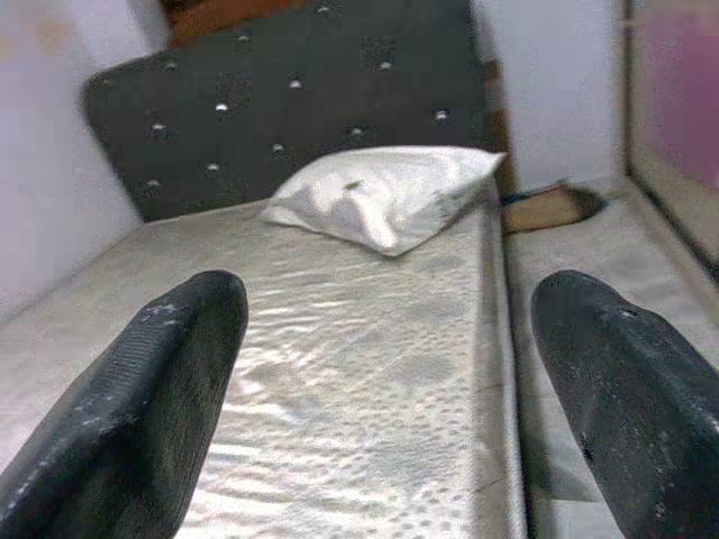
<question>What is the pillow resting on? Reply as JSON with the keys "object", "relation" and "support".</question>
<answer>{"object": "pillow", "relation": "on", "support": "mattress"}</answer>
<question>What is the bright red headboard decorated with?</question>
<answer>The headboard is dark grey, not red; it has shiny studs.</answer>
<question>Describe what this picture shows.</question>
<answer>Two dark gripper fingers frame a bed with a bare, pale mattress, a white pillow and a dark studded headboard, with a brownish object beside the bed near the wall.</answer>
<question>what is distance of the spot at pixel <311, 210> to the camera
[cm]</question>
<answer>109.6 cm</answer>
